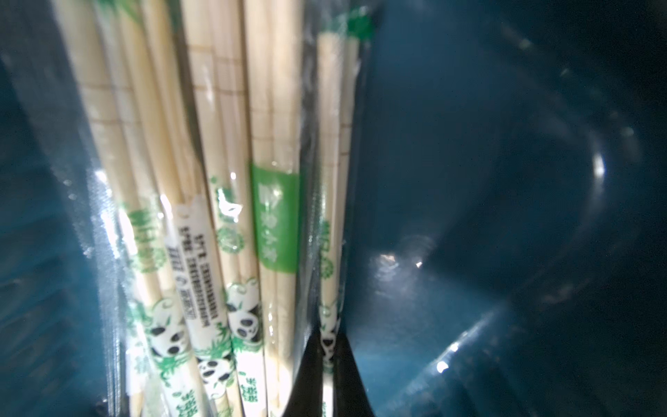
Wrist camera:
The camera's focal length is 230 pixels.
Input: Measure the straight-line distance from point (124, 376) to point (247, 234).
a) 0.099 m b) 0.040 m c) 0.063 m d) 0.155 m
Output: a)
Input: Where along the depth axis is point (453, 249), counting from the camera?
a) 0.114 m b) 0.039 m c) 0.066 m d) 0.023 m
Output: c)
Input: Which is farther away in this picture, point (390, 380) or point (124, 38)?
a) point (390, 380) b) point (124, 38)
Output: a)
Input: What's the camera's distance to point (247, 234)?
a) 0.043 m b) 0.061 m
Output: b)
